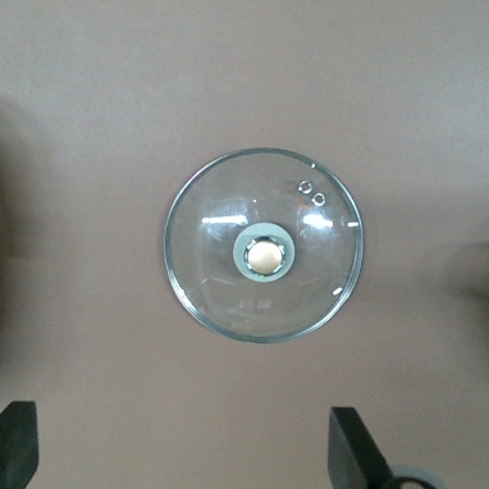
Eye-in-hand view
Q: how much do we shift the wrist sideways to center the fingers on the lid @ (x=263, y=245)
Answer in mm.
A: 63 right
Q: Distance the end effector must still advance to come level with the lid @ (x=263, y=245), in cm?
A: 39.5
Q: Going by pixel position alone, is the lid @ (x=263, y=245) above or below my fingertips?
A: above
